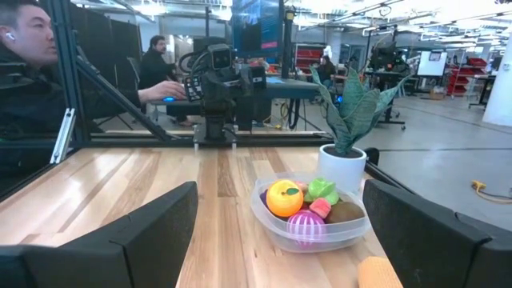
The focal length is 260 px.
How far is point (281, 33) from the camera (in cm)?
102.1
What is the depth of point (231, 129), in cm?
78.6
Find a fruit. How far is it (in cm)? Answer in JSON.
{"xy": [306, 225], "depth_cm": 32.8}
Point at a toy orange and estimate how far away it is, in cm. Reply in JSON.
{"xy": [285, 196], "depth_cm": 35.4}
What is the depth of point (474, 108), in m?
5.724
